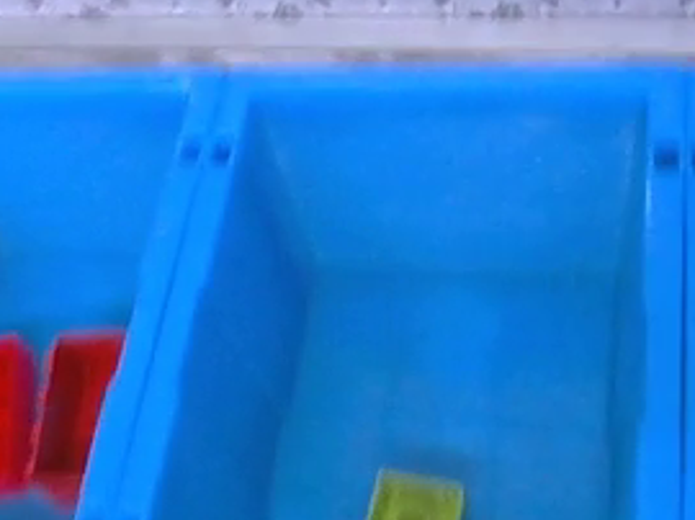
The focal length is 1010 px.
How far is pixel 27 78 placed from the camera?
0.375 m

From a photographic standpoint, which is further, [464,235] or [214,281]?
[464,235]

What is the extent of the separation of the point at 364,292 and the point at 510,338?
0.065m

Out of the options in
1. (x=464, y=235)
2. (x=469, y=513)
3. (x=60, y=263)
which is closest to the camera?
(x=469, y=513)

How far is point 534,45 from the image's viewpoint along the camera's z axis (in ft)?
1.687

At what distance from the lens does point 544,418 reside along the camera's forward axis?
1.271 ft

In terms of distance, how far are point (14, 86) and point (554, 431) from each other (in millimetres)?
242

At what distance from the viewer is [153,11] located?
1.839 feet

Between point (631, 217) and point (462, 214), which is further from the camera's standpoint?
point (462, 214)

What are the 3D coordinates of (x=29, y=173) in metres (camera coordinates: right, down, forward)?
(-0.131, -0.035, 0.411)

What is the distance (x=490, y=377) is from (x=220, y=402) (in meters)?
0.120

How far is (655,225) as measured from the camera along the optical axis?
0.299m

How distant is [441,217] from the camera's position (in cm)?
39.5

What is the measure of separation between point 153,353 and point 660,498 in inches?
5.91

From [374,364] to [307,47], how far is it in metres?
0.199

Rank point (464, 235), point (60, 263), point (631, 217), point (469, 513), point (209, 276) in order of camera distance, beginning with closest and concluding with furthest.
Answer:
point (209, 276) < point (631, 217) < point (469, 513) < point (464, 235) < point (60, 263)

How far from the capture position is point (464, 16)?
52.8cm

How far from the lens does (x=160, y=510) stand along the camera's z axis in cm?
28.4

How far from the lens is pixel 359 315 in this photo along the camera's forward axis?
16.68 inches

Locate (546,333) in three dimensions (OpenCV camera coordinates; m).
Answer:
(0.079, 0.030, 0.406)

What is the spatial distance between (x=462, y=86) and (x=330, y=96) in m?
0.044

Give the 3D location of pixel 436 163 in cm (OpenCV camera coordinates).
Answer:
(3.1, -3.4, 36.8)
